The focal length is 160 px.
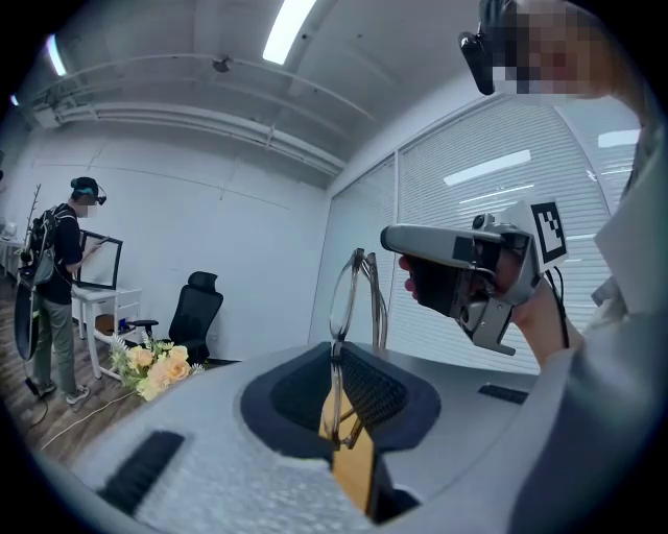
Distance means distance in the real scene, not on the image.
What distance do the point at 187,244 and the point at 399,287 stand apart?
6.825 feet

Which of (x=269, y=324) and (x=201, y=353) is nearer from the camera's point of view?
(x=201, y=353)

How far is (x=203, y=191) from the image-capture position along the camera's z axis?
143.2cm

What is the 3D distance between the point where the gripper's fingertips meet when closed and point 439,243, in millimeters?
105

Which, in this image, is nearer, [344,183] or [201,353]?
[201,353]

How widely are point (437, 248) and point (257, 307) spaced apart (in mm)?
1943

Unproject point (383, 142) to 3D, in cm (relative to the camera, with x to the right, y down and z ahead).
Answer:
(47.3, -115.1, 121.2)

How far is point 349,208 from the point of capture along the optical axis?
1.557 metres

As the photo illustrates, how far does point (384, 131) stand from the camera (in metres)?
1.220

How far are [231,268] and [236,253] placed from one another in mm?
177

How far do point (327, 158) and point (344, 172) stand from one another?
27.9 centimetres

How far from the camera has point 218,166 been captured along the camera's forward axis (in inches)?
59.52

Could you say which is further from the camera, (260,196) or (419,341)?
(260,196)

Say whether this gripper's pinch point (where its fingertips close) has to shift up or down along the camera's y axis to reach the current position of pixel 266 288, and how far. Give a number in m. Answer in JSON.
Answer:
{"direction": "down", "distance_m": 0.226}

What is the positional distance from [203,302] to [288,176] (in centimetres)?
186.5

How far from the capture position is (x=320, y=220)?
2.141m

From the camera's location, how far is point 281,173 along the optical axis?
1.934m

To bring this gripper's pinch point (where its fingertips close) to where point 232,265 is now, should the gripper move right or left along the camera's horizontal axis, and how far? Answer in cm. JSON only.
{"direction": "left", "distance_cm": 115.3}

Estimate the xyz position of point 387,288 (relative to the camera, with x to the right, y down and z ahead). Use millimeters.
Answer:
(340, 146, 940)

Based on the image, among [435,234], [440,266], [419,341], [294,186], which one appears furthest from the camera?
[294,186]

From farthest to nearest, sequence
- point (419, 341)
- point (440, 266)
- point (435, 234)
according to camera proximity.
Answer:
point (419, 341), point (440, 266), point (435, 234)

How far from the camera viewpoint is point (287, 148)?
1.543m

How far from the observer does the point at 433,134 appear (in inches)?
30.60

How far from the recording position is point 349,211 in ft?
5.067

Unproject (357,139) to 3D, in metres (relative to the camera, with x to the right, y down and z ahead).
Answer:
(0.310, -1.598, 1.664)

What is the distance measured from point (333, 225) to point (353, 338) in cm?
122.1

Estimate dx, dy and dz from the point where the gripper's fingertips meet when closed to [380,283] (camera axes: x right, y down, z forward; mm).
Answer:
(306, 67, 900)
